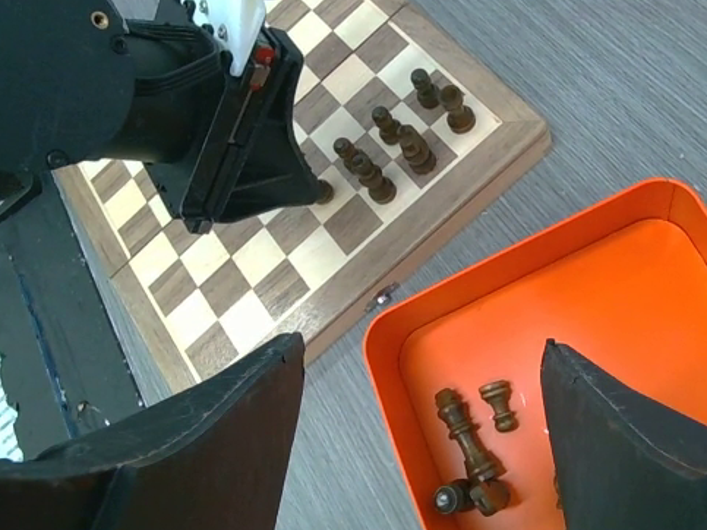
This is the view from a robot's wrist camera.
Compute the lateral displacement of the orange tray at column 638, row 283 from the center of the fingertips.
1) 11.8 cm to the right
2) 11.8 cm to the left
1
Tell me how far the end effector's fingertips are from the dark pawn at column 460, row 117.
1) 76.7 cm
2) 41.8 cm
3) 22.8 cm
3
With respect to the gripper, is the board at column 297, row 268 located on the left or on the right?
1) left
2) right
1
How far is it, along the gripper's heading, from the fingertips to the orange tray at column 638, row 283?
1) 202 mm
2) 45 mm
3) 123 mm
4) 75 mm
3
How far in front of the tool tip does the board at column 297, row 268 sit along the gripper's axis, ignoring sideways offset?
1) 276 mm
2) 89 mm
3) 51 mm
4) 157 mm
4
